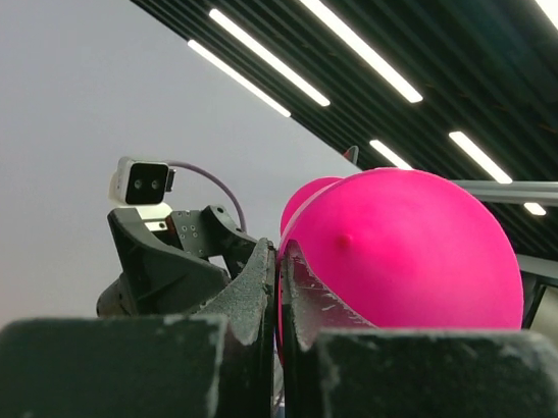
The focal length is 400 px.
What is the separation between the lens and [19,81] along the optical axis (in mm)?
732

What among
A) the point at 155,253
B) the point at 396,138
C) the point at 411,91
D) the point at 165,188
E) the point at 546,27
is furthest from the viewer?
the point at 396,138

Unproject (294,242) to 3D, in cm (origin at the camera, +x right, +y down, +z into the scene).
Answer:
(0.5, 1.1, 13.8)

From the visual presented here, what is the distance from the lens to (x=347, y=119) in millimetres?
3539

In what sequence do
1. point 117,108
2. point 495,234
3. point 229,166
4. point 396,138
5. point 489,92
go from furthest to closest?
1. point 396,138
2. point 489,92
3. point 229,166
4. point 117,108
5. point 495,234

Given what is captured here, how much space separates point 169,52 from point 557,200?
788mm

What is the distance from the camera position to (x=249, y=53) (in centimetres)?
329.5

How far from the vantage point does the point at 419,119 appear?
2995mm

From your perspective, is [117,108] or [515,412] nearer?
[515,412]

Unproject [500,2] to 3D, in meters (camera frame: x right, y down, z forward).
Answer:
(1.018, -0.950, 1.783)

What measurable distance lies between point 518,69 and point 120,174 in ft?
7.752

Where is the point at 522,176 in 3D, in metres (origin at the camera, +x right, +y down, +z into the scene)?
(1.875, -0.249, 3.038)

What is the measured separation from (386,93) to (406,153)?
2.745 ft

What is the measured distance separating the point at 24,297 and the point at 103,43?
525 mm

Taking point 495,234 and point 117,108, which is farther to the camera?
point 117,108

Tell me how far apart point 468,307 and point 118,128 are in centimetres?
80.5

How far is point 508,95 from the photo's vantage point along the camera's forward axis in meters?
2.360

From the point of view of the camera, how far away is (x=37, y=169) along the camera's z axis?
0.757 m

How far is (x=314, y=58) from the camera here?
2944mm

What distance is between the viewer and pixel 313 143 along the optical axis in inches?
39.70

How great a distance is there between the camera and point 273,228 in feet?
3.214

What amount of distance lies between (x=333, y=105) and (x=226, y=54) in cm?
101.2

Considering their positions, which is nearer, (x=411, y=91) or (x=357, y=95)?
(x=411, y=91)
